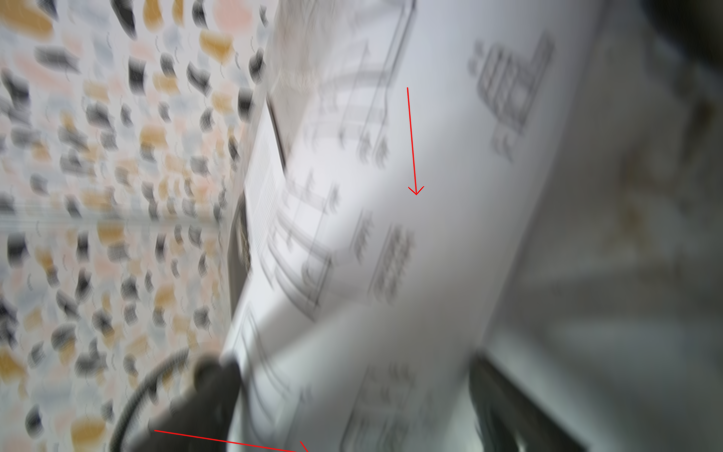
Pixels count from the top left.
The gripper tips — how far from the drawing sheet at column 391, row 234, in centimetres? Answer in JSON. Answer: {"estimate_cm": 5.5}
